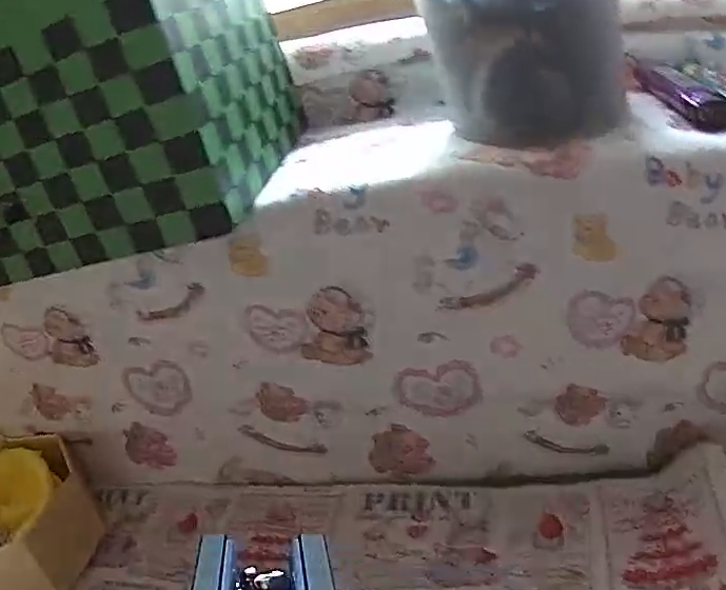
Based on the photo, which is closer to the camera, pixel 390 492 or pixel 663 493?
pixel 663 493

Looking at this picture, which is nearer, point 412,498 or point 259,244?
point 259,244

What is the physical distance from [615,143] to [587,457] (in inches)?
5.48

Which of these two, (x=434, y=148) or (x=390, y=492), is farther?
(x=390, y=492)

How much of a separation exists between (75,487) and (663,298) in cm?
27.5

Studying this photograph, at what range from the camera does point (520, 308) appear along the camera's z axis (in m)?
0.247

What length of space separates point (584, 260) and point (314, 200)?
10.3 cm

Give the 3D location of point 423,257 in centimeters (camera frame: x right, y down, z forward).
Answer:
(2.3, -1.4, 24.3)

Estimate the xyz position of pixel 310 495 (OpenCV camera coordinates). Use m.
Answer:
(-0.024, 0.097, 0.302)

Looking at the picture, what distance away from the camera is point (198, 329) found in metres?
0.274

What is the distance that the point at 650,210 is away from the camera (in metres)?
0.218

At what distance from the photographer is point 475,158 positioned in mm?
233

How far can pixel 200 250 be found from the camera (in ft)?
0.825

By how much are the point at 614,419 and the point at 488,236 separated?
0.101 meters

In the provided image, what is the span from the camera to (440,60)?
249 mm

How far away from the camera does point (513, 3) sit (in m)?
0.212

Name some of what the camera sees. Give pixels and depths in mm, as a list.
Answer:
- plastic tub (515, 23): 216 mm

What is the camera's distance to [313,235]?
0.244 m
